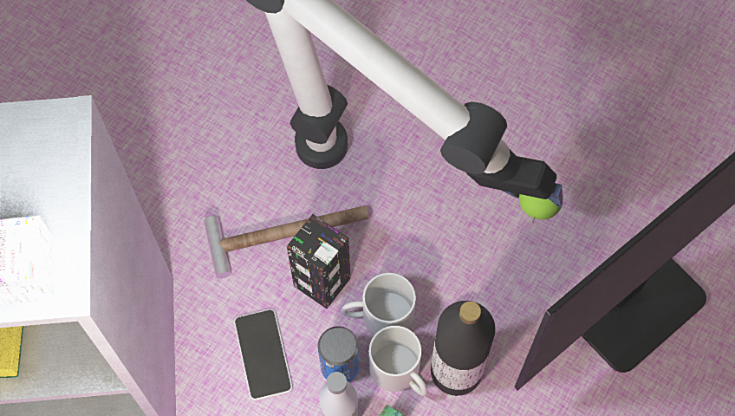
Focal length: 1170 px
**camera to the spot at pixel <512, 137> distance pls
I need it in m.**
2.17 metres.

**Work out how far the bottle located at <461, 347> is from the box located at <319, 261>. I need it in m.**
0.28 metres.

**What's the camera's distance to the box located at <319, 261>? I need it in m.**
1.87 metres.

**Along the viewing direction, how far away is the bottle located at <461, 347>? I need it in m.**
1.75 metres.

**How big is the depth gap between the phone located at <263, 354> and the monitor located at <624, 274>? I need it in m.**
0.32 metres.

